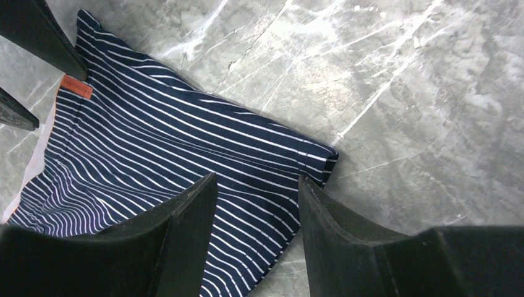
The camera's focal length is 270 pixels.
Sideways move to line up with the striped cloth at pixel (143, 138), please. Measure in inches.
left by 3.5 inches

how far ahead along the gripper direction is the striped cloth at pixel (143, 138)
Measure in inches.
about 2.1 inches

